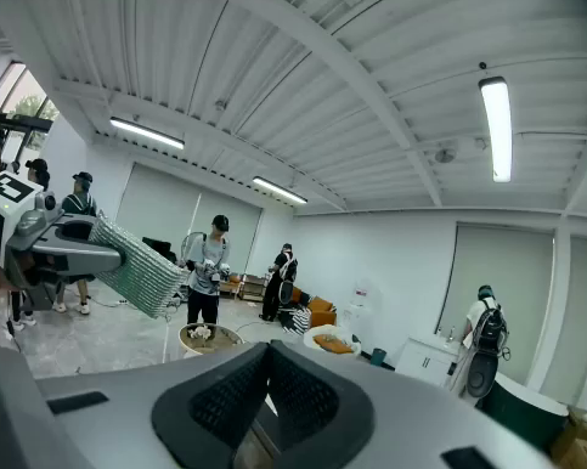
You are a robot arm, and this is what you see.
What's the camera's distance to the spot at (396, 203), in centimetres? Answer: It's roughly 315.5 centimetres from the lens.
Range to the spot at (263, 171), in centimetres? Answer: Roughly 367.5 centimetres from the viewpoint.
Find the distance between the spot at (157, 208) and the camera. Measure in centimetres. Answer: That's 362.1 centimetres.
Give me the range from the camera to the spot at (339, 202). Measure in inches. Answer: Somewhere near 153.7 inches.
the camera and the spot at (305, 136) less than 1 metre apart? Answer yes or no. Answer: No
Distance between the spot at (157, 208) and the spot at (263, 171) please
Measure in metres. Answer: My estimate is 2.597 metres.
